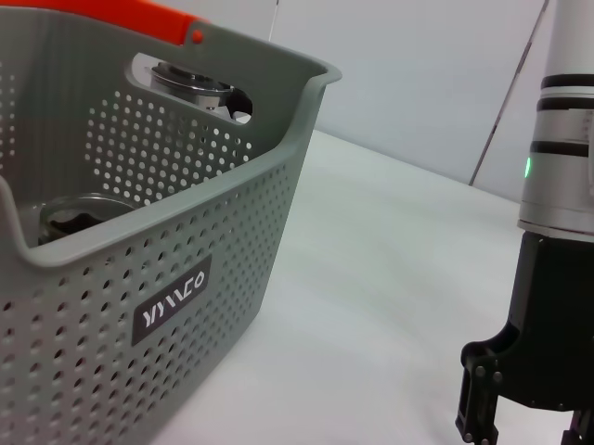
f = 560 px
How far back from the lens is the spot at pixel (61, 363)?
0.203 m
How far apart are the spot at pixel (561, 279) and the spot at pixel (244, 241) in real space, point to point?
0.160 m
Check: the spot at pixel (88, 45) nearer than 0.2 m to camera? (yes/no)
no
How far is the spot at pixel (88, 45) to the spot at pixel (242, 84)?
0.132 m
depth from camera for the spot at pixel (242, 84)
0.409 m
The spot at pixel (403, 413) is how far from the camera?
0.376 m
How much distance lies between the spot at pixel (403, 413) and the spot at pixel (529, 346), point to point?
0.132 m
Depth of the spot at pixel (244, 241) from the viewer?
0.315 m
